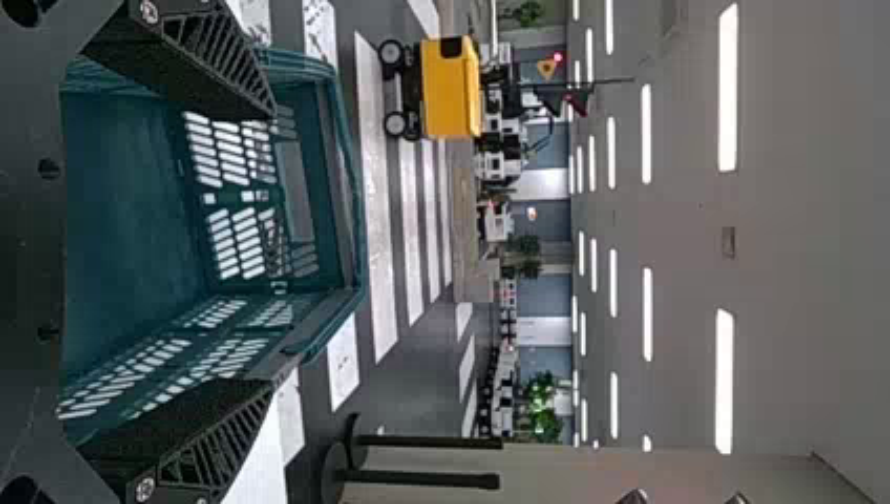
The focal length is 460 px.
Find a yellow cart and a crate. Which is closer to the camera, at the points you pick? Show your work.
Yellow cart: at (433, 66), depth ≈ 336.1 cm
Crate: at (217, 267), depth ≈ 42.3 cm
Compare the depths: 42.3 < 336.1
Closer to the camera: crate
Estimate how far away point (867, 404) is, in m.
2.23
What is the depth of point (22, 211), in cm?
11.2
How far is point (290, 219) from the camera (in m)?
0.41
